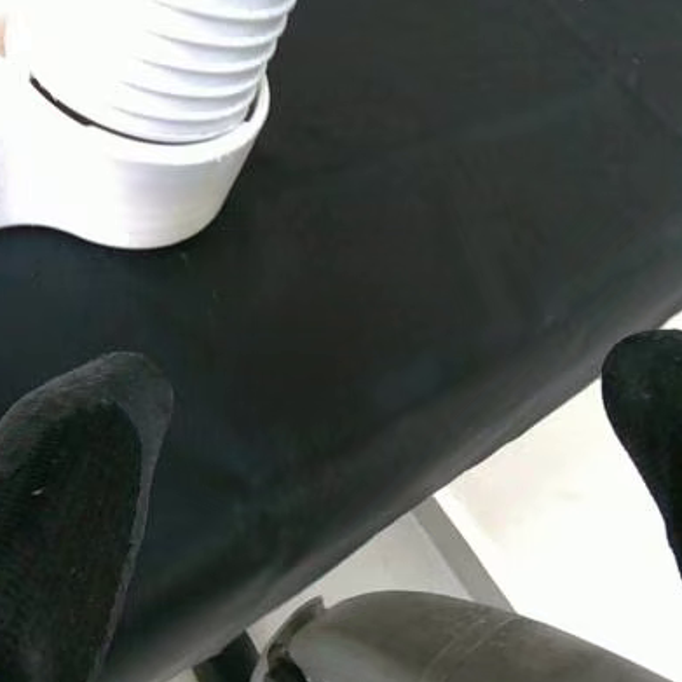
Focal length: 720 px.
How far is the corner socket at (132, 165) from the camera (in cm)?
19.1
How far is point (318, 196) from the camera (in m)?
0.250
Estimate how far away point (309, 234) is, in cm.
24.0
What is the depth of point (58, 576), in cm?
6.6
